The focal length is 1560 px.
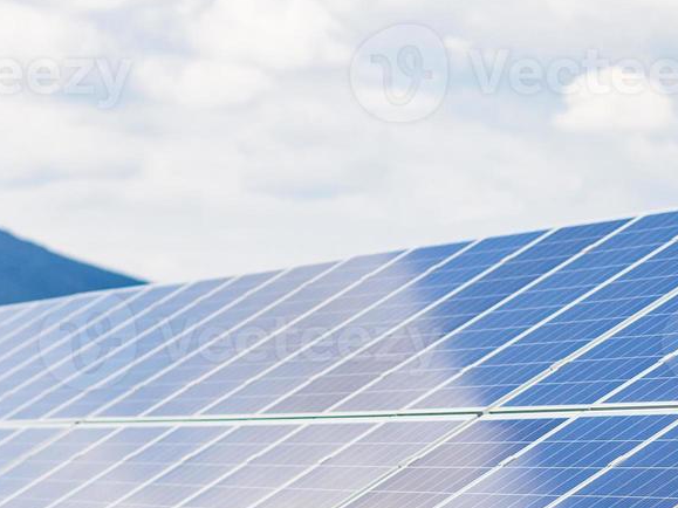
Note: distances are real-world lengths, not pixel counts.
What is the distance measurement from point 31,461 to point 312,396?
322 cm

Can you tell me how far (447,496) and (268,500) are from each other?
1.98 m

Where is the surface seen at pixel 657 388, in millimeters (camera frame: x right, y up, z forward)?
(2196, -920, 10579)

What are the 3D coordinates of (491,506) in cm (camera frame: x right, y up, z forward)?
(93, -155, 948)

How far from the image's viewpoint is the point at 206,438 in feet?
45.1

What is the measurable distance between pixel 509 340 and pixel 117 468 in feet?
12.1

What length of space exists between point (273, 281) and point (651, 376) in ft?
27.6

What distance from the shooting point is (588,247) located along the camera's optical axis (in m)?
14.6

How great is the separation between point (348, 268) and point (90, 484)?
496 cm

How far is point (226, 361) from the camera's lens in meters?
16.2

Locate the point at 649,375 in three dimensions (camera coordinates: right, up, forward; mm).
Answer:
(2189, -850, 10837)

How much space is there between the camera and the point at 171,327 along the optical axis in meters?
18.7

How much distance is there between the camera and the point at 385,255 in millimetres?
17500

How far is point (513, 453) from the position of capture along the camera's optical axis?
10.3 meters

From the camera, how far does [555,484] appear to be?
954 cm

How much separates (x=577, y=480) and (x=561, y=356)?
262cm

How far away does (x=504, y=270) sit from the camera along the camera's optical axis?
14991 millimetres

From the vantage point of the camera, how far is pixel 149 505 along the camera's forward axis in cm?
1247
